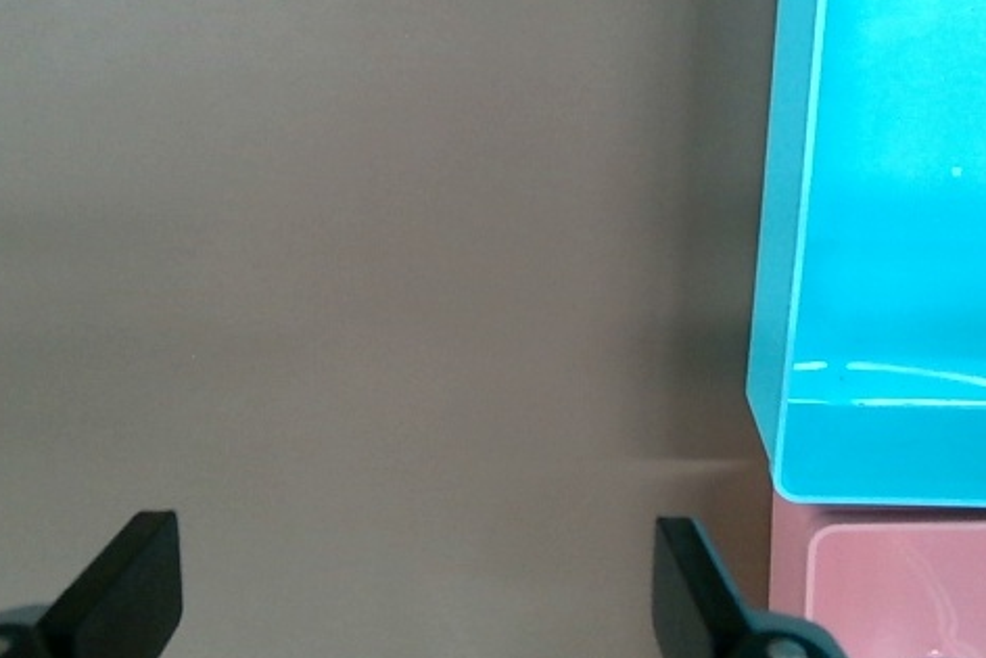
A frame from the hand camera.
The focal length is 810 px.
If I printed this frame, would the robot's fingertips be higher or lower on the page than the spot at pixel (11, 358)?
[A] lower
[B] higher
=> A
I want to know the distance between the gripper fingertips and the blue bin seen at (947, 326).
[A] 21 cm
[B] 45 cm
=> B
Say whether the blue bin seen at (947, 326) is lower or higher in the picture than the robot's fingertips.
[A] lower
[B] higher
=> B
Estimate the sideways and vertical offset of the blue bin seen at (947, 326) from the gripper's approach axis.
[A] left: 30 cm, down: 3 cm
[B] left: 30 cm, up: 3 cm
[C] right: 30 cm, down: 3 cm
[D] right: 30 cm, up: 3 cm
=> C
